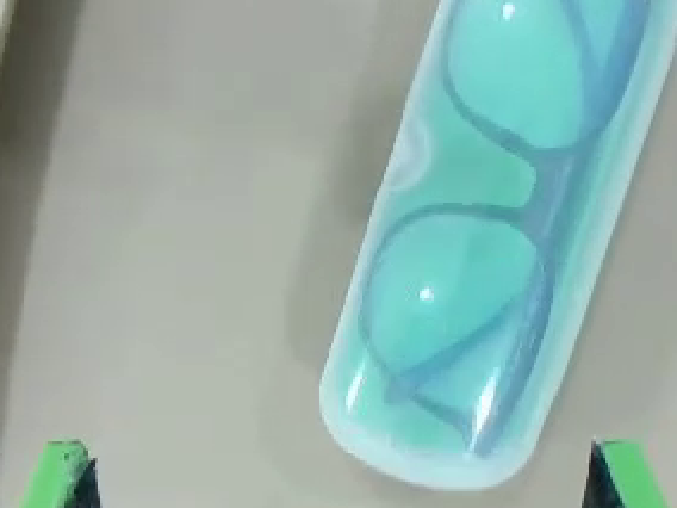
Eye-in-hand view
Not the pixel distance, the real one: how far is the surface at (547, 96) from the surface at (442, 237) in centimetres?
Answer: Roughly 4.5 cm in a straight line.
camera-to-surface at (206, 368) minus camera-to-surface at (547, 96) in centimetres?
Answer: 4.4 cm behind.
At what distance from the camera does the surface at (442, 237) appear in centimetres?
Answer: The depth is 22.0 cm.
How far into the scene is the surface at (489, 337), counting from the camera in centimetres?
Answer: Estimated at 22.1 cm.
What is the distance between the surface at (618, 337) and the surface at (165, 373), measured point to point in centimetres?
Answer: Somewhere around 13.5 cm.
